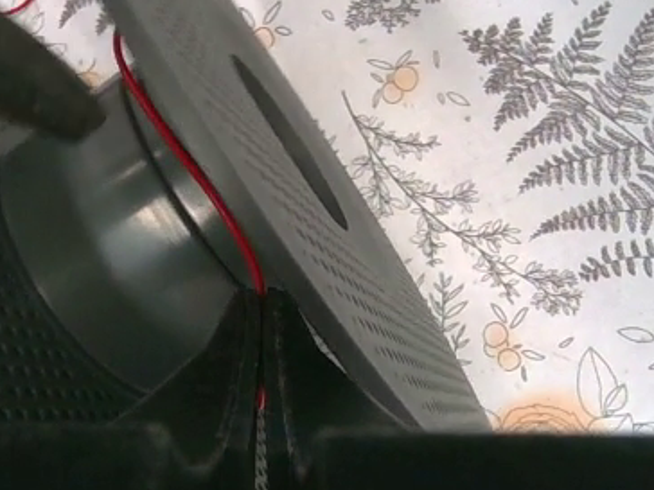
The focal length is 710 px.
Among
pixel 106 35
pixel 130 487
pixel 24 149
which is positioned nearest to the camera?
pixel 130 487

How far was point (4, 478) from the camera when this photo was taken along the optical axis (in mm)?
32

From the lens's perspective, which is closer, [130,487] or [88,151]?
[130,487]

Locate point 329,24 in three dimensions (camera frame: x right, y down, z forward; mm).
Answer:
(1, -90, 284)

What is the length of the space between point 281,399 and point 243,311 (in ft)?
0.14

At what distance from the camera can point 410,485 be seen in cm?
3.3

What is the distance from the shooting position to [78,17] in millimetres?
301

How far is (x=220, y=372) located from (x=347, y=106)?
0.20 m

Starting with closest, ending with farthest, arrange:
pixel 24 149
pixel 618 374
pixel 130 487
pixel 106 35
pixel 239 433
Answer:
pixel 130 487, pixel 239 433, pixel 24 149, pixel 618 374, pixel 106 35

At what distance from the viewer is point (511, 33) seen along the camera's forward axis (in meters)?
0.27

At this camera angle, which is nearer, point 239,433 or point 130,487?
point 130,487

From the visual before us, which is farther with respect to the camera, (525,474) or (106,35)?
(106,35)

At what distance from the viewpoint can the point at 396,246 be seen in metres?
0.28

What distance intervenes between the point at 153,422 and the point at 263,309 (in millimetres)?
53

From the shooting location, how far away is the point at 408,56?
280 mm

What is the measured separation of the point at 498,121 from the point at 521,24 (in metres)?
0.04

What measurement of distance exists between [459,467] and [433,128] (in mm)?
253

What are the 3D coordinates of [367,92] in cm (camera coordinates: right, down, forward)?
(1.6, -6.1, 28.2)

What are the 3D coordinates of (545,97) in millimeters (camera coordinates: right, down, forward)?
(82, -56, 272)

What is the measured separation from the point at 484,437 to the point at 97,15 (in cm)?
30.6

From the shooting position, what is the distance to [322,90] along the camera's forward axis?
0.28m

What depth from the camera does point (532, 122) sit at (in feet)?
0.90

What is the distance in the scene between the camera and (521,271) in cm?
27.4
